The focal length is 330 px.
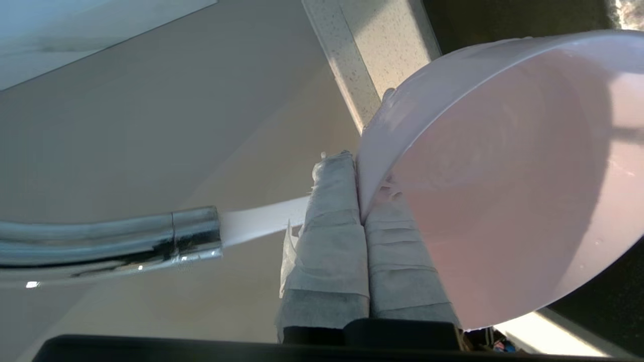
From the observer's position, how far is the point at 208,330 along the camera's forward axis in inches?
19.12

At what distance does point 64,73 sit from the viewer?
1.372 feet

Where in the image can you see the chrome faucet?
(126, 241)

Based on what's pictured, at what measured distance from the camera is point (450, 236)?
20.1 centimetres

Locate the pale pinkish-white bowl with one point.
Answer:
(503, 176)

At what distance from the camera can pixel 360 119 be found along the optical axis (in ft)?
1.72
